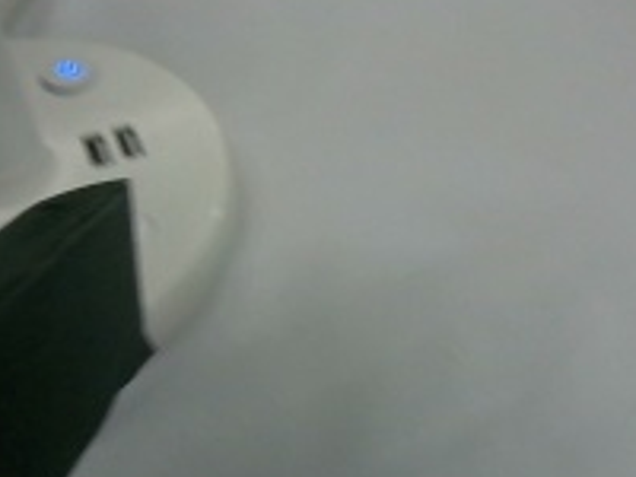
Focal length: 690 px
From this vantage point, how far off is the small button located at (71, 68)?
It's 215 millimeters away.
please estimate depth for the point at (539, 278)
219 millimeters or so.
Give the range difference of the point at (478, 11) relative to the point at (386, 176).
Roughly 55 millimeters farther from the camera.
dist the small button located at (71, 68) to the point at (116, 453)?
Roughly 113 millimeters in a straight line.
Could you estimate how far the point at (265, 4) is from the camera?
It's about 287 millimeters away.
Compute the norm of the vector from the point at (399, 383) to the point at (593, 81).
Roughly 159 millimeters in a straight line.
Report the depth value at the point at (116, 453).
Close to 184 millimeters.
